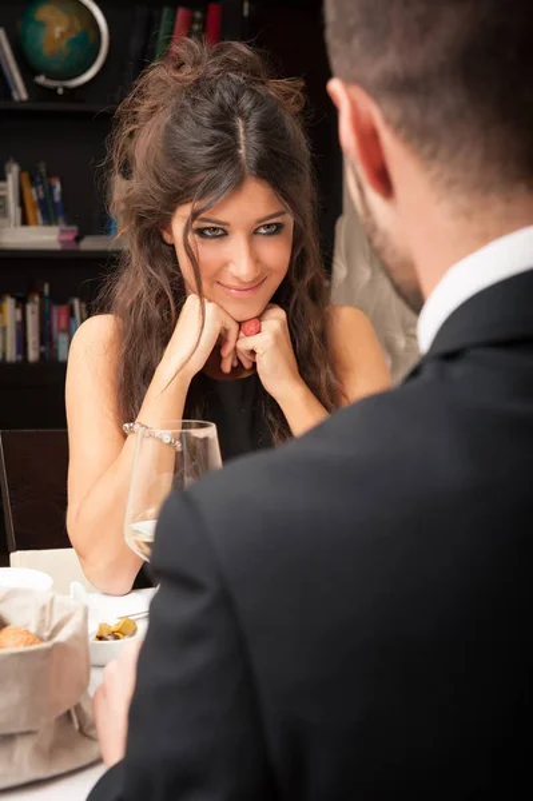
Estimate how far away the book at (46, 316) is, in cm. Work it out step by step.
Edges: (45, 283), (46, 360)
True size ~ 30.4 cm
Apparent size = sqrt((46 - 45)**2 + (360 - 283)**2) = 77 px
Focal length ~ 1100 px
Distance from the camera = focal length * true size / apparent size = 1100 * 30.4 / 77 = 434.3 cm
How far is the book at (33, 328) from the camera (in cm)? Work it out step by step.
Edges: (32, 294), (33, 362)
True size ~ 26.8 cm
Apparent size = sqrt((33 - 32)**2 + (362 - 294)**2) = 68 px
Distance from the camera = focal length * true size / apparent size = 1100 * 26.8 / 68 = 433.5 cm
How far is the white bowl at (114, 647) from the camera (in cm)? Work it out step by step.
Edges: (90, 658), (147, 624)
True size ~ 7.3 cm
Apparent size = sqrt((147 - 90)**2 + (658 - 624)**2) = 66 px
Distance from the camera = focal length * true size / apparent size = 1100 * 7.3 / 66 = 121.7 cm
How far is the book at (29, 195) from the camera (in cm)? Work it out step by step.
Edges: (24, 170), (32, 226)
True size ~ 21.7 cm
Apparent size = sqrt((32 - 24)**2 + (226 - 170)**2) = 57 px
Distance from the camera = focal length * true size / apparent size = 1100 * 21.7 / 57 = 418.8 cm
